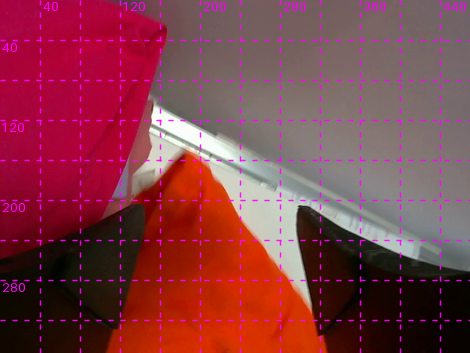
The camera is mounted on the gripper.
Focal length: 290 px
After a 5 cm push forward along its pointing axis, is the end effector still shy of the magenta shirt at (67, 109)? no
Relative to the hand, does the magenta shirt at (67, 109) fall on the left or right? Left, as far as I can tell.
